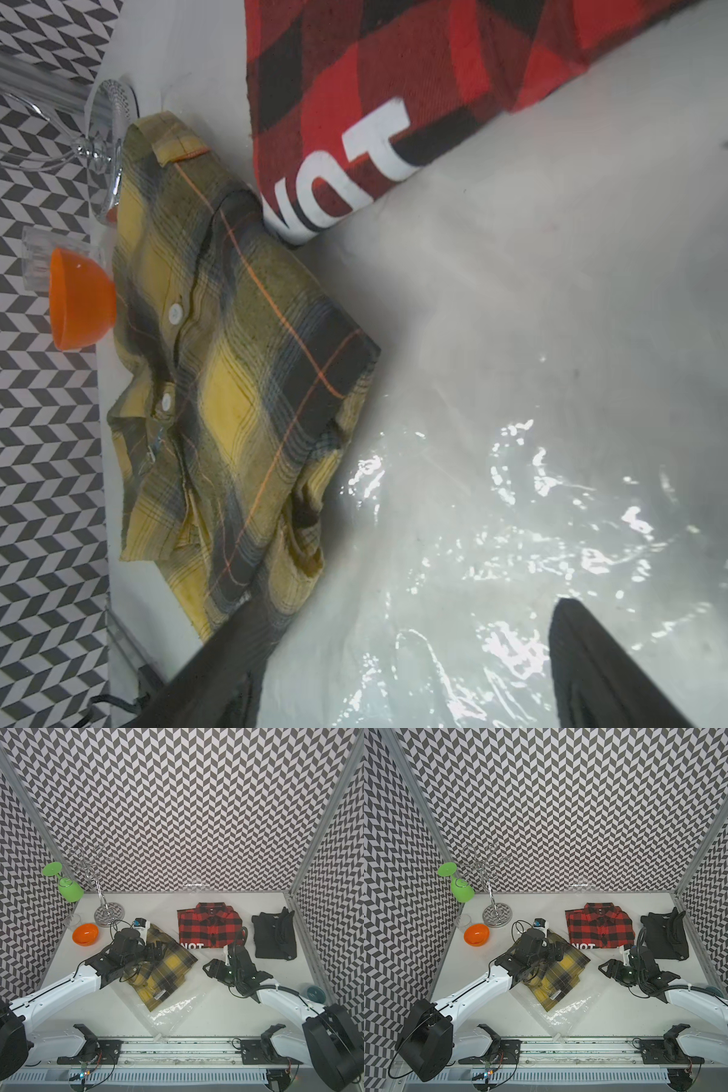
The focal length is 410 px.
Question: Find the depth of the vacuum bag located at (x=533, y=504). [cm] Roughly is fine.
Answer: 13 centimetres

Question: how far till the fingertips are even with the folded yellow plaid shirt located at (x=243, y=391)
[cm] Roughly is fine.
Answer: 11 centimetres

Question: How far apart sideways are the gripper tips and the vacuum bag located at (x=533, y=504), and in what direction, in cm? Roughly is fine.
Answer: Right 5 centimetres

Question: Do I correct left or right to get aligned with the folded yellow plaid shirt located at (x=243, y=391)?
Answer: Left

